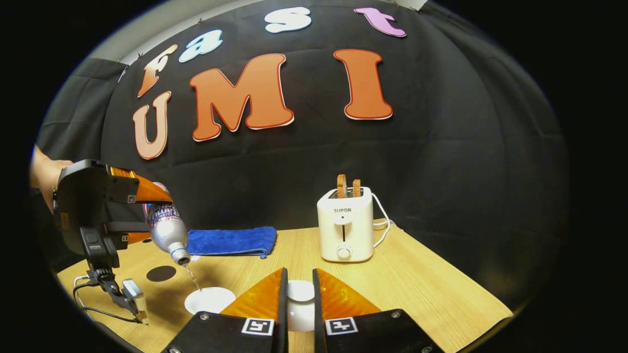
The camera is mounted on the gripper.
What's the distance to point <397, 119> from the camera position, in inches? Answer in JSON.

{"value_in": 20.1}

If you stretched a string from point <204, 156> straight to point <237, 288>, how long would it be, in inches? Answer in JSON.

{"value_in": 19.2}

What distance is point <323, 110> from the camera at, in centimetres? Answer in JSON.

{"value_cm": 51.7}

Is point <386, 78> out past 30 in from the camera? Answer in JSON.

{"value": false}

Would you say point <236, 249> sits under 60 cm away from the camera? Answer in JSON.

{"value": true}

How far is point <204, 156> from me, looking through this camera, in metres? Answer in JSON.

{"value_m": 0.542}

